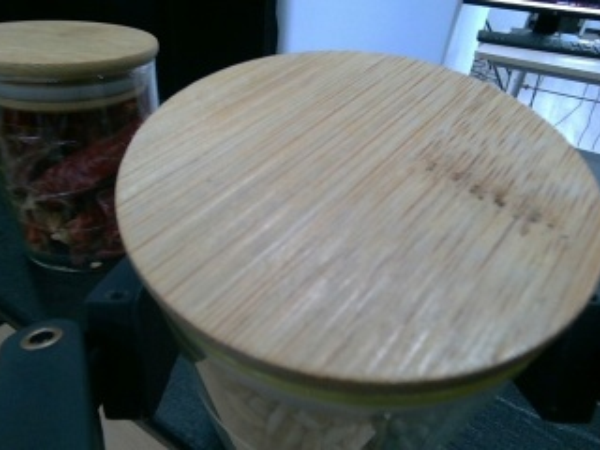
Of the pair the point at column 248, row 29 and the point at column 349, row 60, the one farther out is the point at column 248, row 29.
Of the pair the point at column 426, row 70 and the point at column 2, row 122, the one farther out is the point at column 2, row 122.
Of the pair the point at column 255, row 75 and the point at column 415, row 32, the one farther out is the point at column 415, row 32.
Between the point at column 396, row 34 and the point at column 248, row 29, the distance is 56 cm.
The point at column 396, row 34 lies at roughly 154 cm from the camera.
The estimated distance from the point at column 415, row 32 to the point at column 349, row 60 is 165 cm.
The estimated distance from the point at column 426, row 70 to the point at column 255, row 75 is 3 cm.
